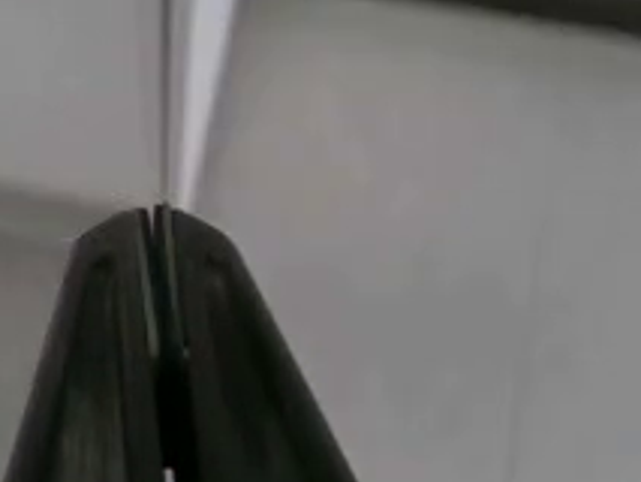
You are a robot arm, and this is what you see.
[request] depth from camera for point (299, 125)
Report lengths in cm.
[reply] 95.7 centimeters.
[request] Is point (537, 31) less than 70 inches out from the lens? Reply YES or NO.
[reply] YES.
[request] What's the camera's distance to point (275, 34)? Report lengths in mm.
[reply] 969 millimeters.
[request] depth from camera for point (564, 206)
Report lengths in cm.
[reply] 97.7 centimeters.
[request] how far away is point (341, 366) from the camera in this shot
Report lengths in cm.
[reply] 92.3 centimeters.
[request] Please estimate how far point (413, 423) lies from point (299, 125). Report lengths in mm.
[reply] 294 millimeters.
